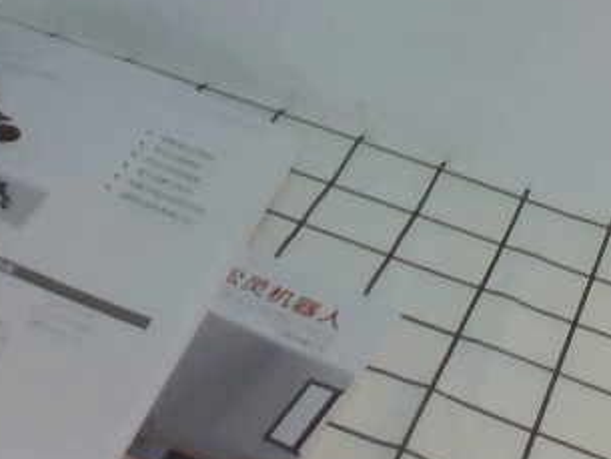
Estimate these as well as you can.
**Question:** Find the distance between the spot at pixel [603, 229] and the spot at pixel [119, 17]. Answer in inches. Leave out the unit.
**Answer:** 11.5

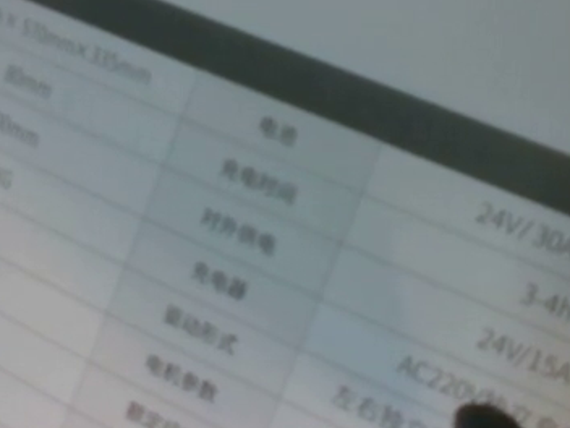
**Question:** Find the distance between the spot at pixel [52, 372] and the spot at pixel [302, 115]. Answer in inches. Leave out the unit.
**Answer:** 2.3

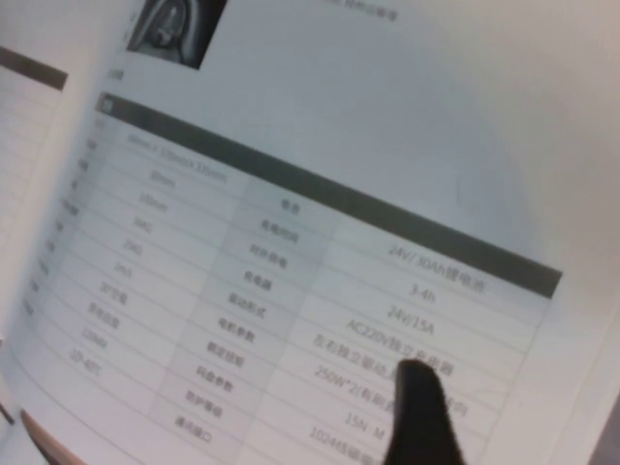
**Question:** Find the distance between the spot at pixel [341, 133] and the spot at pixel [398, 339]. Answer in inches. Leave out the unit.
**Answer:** 2.4

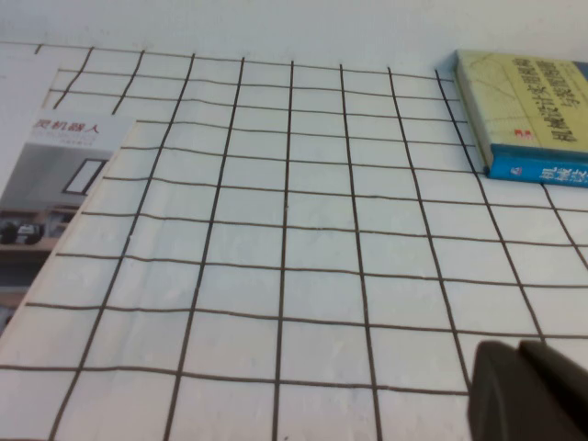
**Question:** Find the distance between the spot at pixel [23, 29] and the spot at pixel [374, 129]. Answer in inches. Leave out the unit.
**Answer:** 13.6

